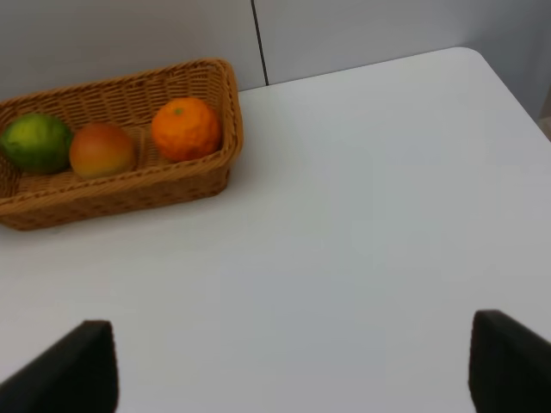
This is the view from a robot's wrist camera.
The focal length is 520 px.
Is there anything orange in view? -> Yes, there is.
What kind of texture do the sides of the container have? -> A woven, wicker-like texture
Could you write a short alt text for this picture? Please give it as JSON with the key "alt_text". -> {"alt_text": "A brown woven basket holding fruit-like items on a white table, with two dark, blurry gripper tips at the bottom corners."}
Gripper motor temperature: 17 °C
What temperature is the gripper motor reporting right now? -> The gripper motor is reporting 17 °C.
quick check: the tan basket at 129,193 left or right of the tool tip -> Left.
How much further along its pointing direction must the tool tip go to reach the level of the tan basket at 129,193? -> 372 millimeters.
